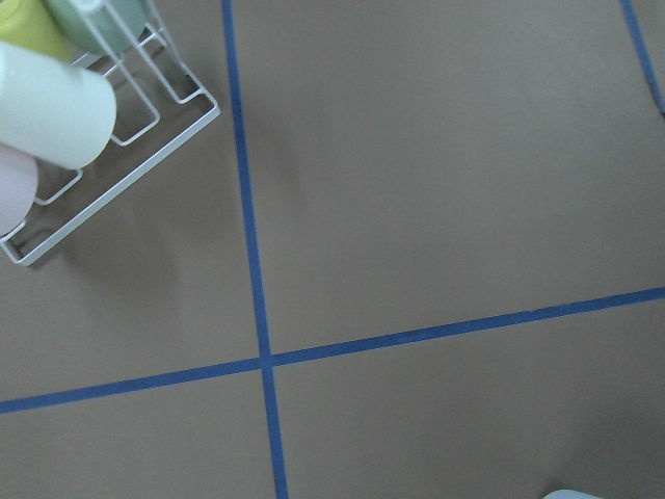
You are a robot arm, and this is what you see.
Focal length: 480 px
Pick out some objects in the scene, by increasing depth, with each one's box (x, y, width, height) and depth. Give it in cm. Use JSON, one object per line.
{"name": "yellow cup", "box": [0, 0, 71, 62], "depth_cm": 32.2}
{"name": "white round object", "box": [0, 41, 116, 128], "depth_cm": 33.1}
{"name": "white round object", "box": [0, 143, 38, 92], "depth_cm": 34.3}
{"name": "white dish rack", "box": [0, 0, 220, 266], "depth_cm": 46.5}

